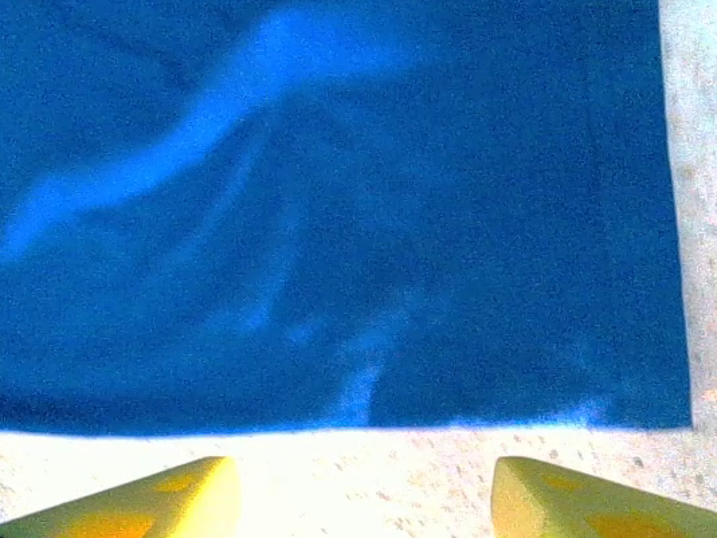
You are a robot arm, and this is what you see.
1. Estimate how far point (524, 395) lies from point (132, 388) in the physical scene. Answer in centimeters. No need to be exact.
17
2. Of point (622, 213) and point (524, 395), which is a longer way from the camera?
point (524, 395)
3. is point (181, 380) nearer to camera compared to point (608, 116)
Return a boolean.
False
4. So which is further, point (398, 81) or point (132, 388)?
point (132, 388)
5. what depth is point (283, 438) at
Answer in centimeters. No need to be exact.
22
